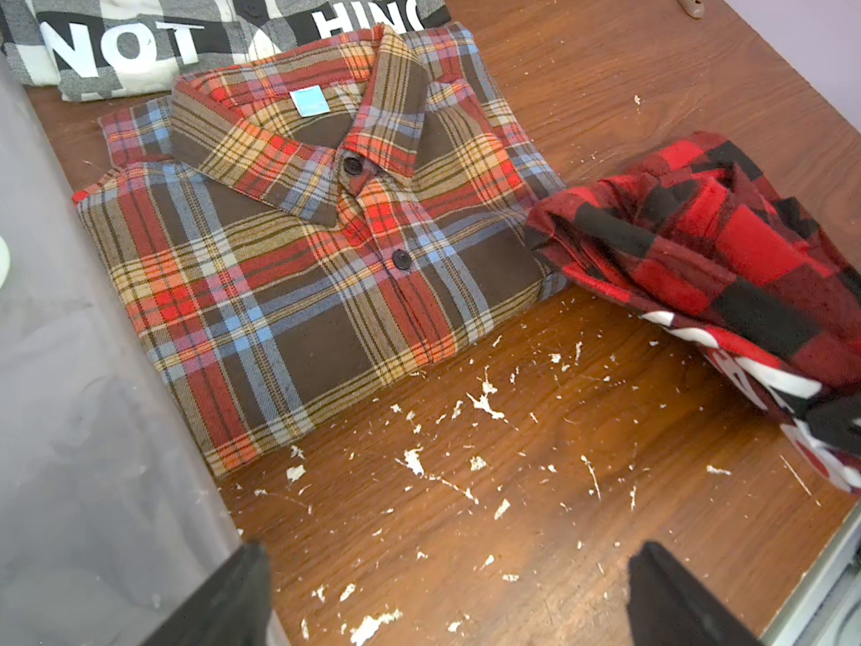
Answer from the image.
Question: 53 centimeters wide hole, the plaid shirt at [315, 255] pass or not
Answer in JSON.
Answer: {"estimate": true}

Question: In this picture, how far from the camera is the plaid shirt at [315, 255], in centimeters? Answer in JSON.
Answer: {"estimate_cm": 27.4}

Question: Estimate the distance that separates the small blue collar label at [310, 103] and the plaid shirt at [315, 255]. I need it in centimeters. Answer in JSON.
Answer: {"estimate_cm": 10.0}

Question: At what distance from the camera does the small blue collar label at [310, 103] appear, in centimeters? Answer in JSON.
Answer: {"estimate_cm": 29.7}

